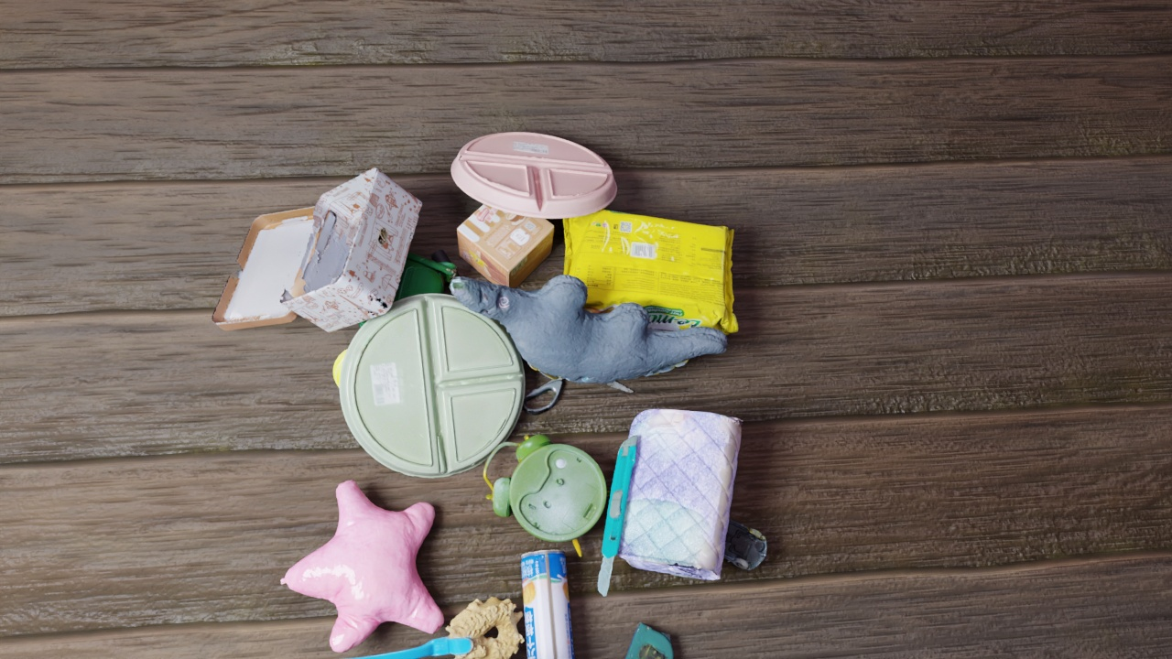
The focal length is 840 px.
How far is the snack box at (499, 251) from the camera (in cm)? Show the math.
Edge pixels: (457, 228), (552, 250)
Actual size ≈ 13.2 cm
Size in the image = √((552 - 457)² + (250 - 228)²) = 98 px
Depth = focal length × actual size / size in the image = 840 × 13.2 / 98 = 113.1 cm
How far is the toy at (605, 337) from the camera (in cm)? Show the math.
Edge pixels: (451, 279), (681, 364)
Actual size ≈ 30.5 cm
Size in the image = √((681 - 451)² + (364 - 279)²) = 245 px
Depth = focal length × actual size / size in the image = 840 × 30.5 / 245 = 104.6 cm
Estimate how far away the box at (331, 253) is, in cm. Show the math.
Edge pixels: (212, 316), (415, 228)
Actual size ≈ 28.1 cm
Size in the image = √((415 - 212)² + (316 - 228)²) = 221 px
Depth = focal length × actual size / size in the image = 840 × 28.1 / 221 = 106.8 cm
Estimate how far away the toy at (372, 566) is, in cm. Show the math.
Edge pixels: (348, 480), (348, 650)
Actual size ≈ 19.6 cm
Size in the image = 650 - 480 = 170 px
Depth = focal length × actual size / size in the image = 840 × 19.6 / 170 = 96.8 cm
